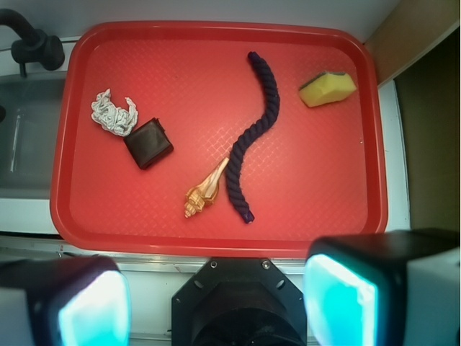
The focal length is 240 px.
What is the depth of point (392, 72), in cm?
27.8
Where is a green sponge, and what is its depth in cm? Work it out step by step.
Position in the image: (328, 88)
Opposite edges: (299, 94), (354, 81)
Span in the image = sqrt((354 - 299)**2 + (94 - 81)**2) = 57 px
Real span ~ 7.0 cm
Distance from the camera = focal length * real span / span in the image = 240 * 7.0 / 57 = 29.5 cm
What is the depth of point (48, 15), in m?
0.297
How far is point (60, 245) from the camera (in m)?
0.288
